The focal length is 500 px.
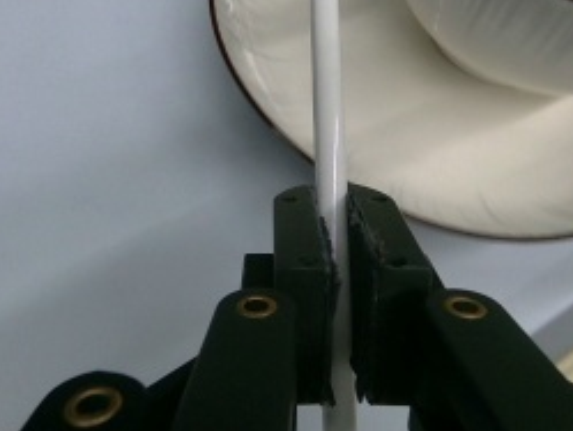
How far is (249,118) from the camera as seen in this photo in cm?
18.2

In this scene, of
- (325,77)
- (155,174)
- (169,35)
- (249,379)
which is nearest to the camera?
(249,379)

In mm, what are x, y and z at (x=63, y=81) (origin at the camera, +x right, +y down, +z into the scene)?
(-82, -49, 181)

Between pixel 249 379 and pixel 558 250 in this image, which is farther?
pixel 558 250

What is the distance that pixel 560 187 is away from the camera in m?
0.169

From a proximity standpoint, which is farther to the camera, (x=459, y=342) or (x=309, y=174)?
(x=309, y=174)

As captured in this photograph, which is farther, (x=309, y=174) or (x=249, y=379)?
(x=309, y=174)

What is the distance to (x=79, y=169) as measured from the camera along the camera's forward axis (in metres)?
0.170

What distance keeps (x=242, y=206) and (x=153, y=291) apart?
40 mm

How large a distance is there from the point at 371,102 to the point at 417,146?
2.3 cm

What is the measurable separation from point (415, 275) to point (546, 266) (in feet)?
0.401

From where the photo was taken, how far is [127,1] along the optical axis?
0.647 ft

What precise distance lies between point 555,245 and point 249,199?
109 millimetres

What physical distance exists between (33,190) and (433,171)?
136 millimetres

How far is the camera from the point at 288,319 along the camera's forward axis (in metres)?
0.065

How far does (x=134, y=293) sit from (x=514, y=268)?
127mm

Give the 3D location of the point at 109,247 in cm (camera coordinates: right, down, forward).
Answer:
(-5.8, 1.0, 16.2)

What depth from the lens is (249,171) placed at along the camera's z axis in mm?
174

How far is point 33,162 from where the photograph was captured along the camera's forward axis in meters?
0.170

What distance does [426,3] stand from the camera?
150mm

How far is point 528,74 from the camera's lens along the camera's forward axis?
0.146 meters

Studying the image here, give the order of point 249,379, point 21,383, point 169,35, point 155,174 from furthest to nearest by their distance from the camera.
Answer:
point 169,35 → point 155,174 → point 21,383 → point 249,379

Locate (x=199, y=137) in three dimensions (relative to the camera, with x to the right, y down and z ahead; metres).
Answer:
(-0.031, -0.028, 0.178)
